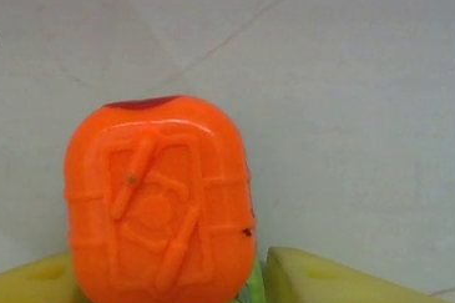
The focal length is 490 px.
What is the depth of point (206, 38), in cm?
10.0
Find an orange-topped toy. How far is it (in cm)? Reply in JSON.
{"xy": [158, 197], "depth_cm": 6.4}
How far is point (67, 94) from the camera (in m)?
0.100
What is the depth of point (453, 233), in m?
0.094
